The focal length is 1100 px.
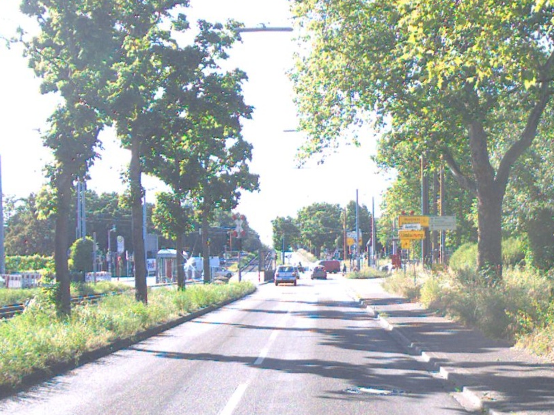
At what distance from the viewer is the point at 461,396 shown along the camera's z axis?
12773 millimetres

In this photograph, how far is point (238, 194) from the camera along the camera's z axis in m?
54.6

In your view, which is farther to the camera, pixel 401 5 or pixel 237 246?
pixel 237 246

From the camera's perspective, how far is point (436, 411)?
11162 mm

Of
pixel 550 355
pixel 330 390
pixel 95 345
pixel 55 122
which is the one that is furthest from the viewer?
pixel 55 122

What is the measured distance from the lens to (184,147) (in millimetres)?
42097

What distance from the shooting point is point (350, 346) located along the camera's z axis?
801 inches

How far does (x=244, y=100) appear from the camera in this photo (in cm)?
3403

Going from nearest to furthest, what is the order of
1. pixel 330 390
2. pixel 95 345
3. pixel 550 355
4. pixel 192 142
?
pixel 330 390, pixel 550 355, pixel 95 345, pixel 192 142

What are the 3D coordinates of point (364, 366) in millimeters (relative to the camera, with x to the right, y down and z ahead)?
(1301, 2250, 16265)

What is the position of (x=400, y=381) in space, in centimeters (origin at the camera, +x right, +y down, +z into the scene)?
(161, 216, 1425)

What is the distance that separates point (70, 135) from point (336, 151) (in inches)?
548

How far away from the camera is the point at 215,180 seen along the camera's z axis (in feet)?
168

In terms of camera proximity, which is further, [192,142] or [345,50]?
[192,142]

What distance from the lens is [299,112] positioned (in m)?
35.5

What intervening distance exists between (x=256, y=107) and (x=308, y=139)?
80.5 inches

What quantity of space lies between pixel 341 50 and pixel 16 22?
14.8 meters

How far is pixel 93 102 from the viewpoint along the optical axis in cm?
2151

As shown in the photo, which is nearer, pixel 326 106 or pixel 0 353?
pixel 0 353

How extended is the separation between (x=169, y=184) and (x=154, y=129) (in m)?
9.91

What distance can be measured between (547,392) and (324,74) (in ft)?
69.2

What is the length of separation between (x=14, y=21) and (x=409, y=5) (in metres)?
8.96

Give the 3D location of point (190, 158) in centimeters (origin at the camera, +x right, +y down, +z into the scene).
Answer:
(-323, -177, 4215)
